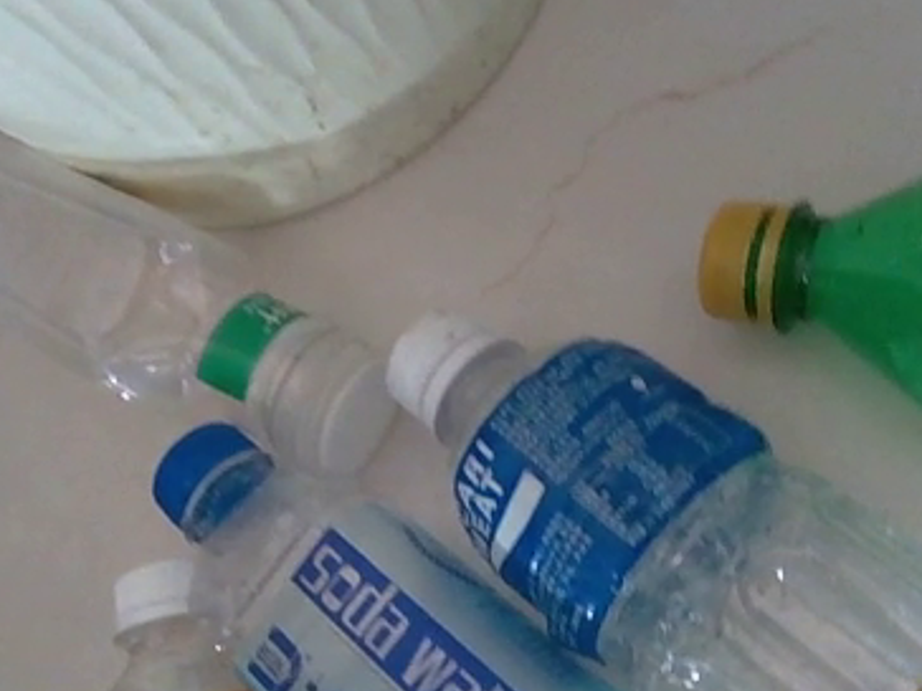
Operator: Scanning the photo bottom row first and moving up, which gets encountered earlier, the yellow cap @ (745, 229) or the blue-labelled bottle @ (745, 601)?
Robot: the blue-labelled bottle
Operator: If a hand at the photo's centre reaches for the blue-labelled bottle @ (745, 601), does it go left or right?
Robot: right
